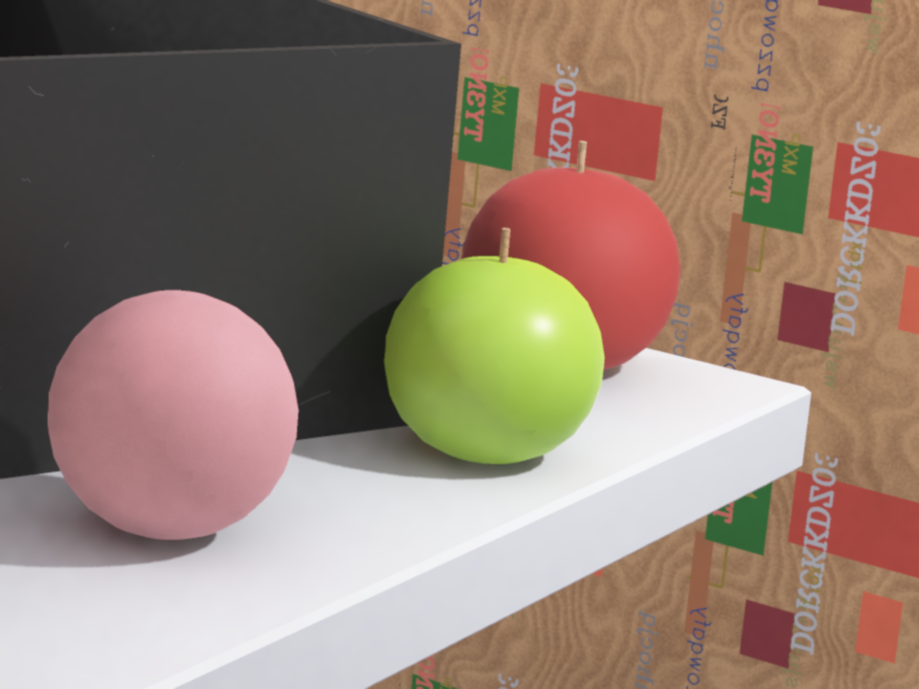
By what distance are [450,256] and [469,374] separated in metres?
0.634

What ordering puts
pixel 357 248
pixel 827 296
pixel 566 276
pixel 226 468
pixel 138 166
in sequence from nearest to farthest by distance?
1. pixel 226 468
2. pixel 138 166
3. pixel 357 248
4. pixel 566 276
5. pixel 827 296

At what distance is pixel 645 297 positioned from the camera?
0.919 m

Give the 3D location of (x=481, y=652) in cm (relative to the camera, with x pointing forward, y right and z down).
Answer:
(148.2, 1.2, 16.2)

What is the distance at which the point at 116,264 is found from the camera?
0.799m

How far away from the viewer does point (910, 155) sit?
1299 millimetres

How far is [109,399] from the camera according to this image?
726 millimetres

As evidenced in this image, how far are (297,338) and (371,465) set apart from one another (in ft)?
0.146

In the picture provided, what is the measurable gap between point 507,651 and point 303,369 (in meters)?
0.648

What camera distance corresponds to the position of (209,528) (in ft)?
2.444

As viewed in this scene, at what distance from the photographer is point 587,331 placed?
830 millimetres

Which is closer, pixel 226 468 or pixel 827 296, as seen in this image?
pixel 226 468

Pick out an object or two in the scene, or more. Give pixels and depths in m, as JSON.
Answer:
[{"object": "ball", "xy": [172, 415], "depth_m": 0.723}]

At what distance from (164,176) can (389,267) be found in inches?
3.42

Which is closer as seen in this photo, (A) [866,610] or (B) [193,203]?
(B) [193,203]

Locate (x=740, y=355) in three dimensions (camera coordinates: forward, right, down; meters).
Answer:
(1.366, 0.136, 0.005)

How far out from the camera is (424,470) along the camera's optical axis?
2.741 ft

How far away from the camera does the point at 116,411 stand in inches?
28.53
